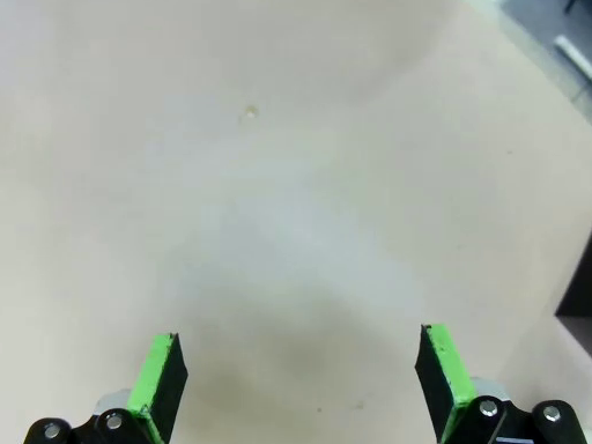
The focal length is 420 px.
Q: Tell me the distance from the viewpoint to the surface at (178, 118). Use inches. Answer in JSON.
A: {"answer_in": 10.0}
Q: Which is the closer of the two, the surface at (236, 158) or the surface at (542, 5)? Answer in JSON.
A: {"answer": "surface at (236, 158)"}
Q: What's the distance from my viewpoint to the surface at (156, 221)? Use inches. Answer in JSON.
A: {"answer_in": 9.6}
